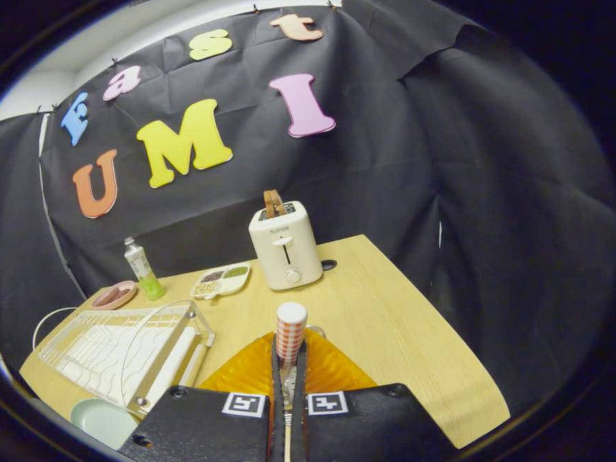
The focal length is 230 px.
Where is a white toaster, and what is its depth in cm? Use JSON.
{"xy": [281, 233], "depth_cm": 40.4}
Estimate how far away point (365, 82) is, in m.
0.558
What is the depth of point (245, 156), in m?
0.671
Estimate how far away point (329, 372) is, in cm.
8.8
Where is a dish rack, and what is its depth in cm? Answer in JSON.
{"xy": [126, 352], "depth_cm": 28.4}
